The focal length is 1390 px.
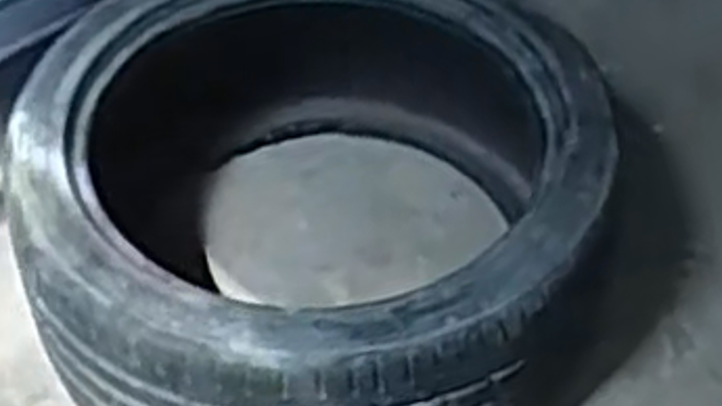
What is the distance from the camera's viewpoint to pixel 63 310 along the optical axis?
1.26 meters

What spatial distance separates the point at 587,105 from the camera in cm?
136.9

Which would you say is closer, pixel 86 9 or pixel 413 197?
pixel 86 9

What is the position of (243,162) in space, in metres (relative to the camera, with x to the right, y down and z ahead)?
(-0.141, -0.049, 1.685)

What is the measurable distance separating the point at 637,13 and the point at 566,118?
1.336ft

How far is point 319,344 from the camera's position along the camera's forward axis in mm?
1204

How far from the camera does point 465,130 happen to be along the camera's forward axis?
171.3 cm

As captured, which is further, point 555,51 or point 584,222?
point 555,51

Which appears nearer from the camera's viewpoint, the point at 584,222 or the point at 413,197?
the point at 584,222

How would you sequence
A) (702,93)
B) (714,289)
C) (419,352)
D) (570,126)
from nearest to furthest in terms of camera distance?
(419,352), (570,126), (714,289), (702,93)

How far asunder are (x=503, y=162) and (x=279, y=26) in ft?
1.32

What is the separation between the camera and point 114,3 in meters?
1.49

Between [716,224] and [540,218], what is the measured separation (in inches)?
14.23

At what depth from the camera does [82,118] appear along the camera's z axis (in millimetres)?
1375

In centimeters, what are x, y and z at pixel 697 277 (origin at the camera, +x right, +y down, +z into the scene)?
(37.0, 8.1, 151.5)

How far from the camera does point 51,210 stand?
1303mm

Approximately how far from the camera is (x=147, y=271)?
127.8 cm

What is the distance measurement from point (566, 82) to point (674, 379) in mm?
331

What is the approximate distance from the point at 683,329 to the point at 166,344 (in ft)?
1.89

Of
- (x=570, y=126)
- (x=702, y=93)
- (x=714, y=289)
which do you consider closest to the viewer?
(x=570, y=126)

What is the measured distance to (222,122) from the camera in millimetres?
1629

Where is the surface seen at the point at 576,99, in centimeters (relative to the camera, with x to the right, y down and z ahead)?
(21.2, -10.2, 137.1)

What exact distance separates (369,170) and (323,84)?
12.8 centimetres
